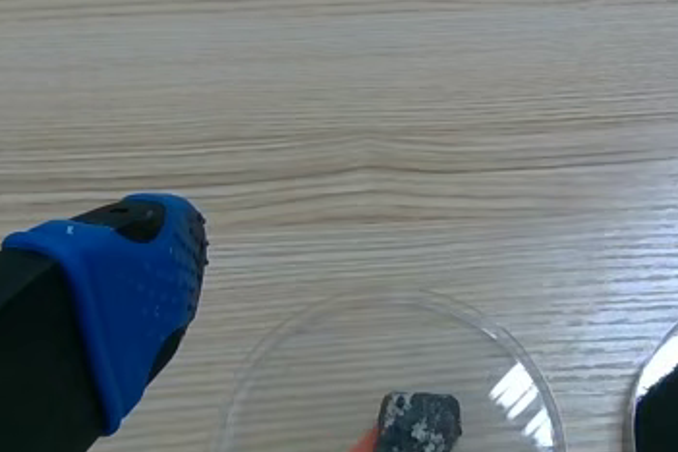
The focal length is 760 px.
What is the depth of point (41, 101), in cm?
25.7
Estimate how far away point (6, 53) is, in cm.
26.6
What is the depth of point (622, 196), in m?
0.237
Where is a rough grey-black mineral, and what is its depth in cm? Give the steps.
Location: (416, 423)
Edge pixels: (377, 427), (458, 437)
Size in the image = √((458 − 377)² + (437 − 427)²) = 82 px
Real size ≈ 2.0 cm
Depth = focal length × real size ÷ size in the image = 760 × 2.0 ÷ 82 = 18.5 cm
